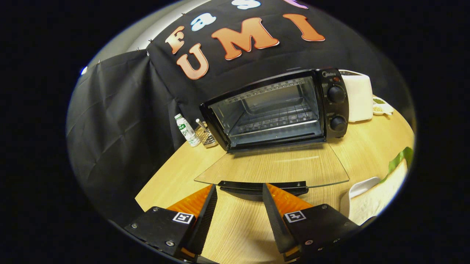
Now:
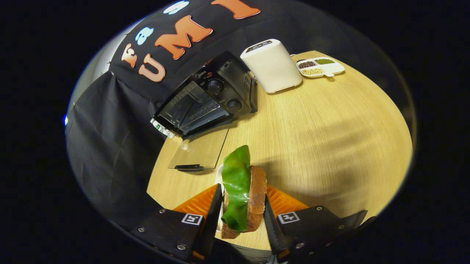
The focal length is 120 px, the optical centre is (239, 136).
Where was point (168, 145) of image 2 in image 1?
[184, 154]
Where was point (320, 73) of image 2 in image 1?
[381, 111]
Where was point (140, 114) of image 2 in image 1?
[158, 107]
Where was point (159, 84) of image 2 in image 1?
[191, 83]
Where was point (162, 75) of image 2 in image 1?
[202, 73]
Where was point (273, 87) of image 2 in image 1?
[355, 116]
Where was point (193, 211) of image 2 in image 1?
on the gripper
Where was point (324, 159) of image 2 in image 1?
out of view
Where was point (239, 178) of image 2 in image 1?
out of view
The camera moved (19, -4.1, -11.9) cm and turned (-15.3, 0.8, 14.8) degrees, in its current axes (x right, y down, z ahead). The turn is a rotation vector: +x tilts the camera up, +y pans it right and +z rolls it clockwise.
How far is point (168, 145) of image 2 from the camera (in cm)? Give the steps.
In image 1: (184, 154)
Lens distortion: too large to triangulate
Estimated depth ≈ 62.2 cm
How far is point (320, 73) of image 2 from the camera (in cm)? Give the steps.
In image 1: (381, 111)
Lens distortion: too large to triangulate
Estimated depth ≈ 22.9 cm
